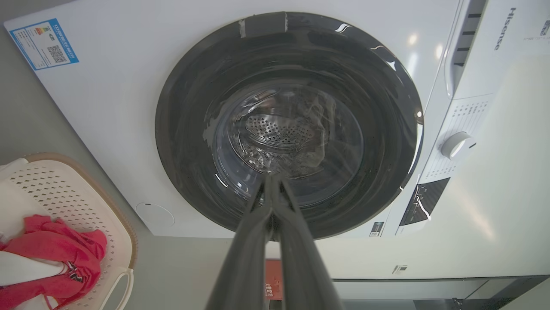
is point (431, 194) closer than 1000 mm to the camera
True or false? True.
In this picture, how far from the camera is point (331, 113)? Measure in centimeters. 36.8 cm.
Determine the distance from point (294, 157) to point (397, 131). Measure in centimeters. 20.5 cm.
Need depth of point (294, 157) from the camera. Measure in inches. 18.1 in.
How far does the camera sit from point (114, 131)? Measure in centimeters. 41.7 cm.
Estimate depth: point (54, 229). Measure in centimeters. 35.1 cm.
